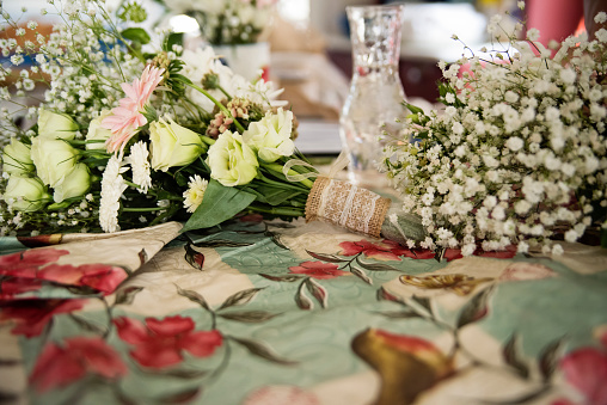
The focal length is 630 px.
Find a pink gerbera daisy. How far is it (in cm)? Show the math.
Position in the image: (130, 109)
Edge pixels: (108, 151), (154, 67)
Span in pixels = √((154 - 108)² + (151 - 67)²) = 96 px
Real span ≈ 7.7 cm
Depth = focal length × real span / span in pixels = 630 × 7.7 / 96 = 50.5 cm
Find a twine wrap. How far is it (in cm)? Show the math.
Position in the image: (347, 206)
Edge pixels: (308, 196), (384, 216)
Span in pixels = √((384 - 308)² + (216 - 196)²) = 79 px
Real span ≈ 6.7 cm
Depth = focal length × real span / span in pixels = 630 × 6.7 / 79 = 53.4 cm
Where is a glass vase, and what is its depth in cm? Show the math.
Position in the image: (373, 91)
Edge pixels: (366, 186), (380, 7)
Span in pixels = √((380 - 366)² + (186 - 7)²) = 180 px
Real span ≈ 20.5 cm
Depth = focal length × real span / span in pixels = 630 × 20.5 / 180 = 71.8 cm
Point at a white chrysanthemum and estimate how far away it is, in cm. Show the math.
Position in the image: (111, 194)
Edge pixels: (108, 231), (115, 157)
Span in pixels = √((115 - 108)² + (231 - 157)²) = 74 px
Real span ≈ 6.0 cm
Depth = focal length × real span / span in pixels = 630 × 6.0 / 74 = 51.1 cm
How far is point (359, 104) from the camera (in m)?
0.725
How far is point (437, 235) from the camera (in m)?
0.492
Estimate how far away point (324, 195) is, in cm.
54.7
